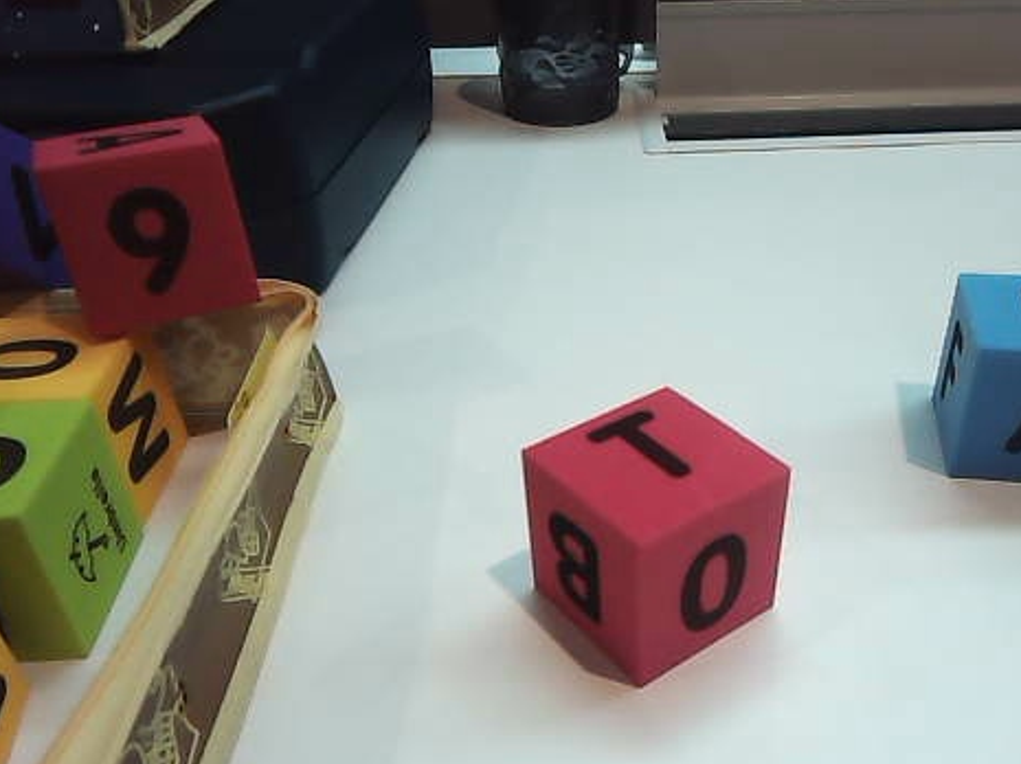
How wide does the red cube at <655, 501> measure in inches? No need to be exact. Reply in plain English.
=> 3 in
